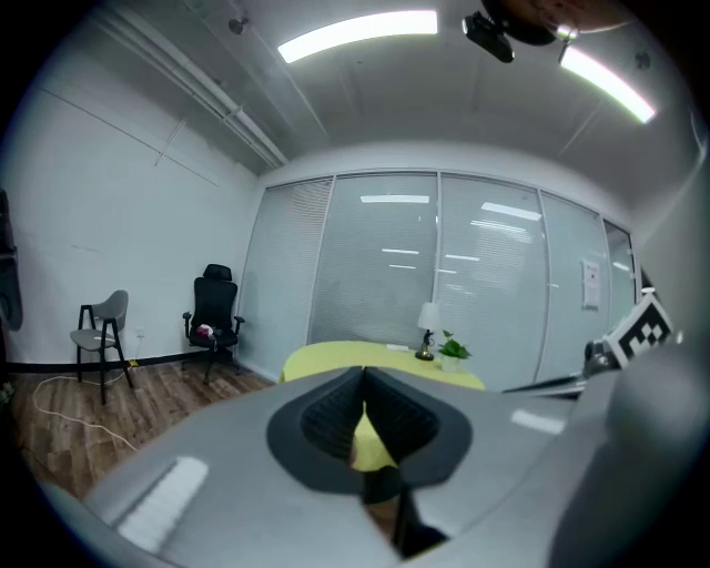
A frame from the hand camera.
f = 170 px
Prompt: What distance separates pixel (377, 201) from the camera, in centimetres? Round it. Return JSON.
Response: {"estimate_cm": 151}

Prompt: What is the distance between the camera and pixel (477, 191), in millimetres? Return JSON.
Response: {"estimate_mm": 1263}

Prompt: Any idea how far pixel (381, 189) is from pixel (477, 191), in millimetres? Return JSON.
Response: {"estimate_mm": 936}

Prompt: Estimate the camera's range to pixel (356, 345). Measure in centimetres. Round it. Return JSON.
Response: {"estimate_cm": 116}

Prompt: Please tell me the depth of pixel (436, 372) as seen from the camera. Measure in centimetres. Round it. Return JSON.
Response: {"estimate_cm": 78}

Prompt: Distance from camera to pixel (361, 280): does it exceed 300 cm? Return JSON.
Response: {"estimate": false}

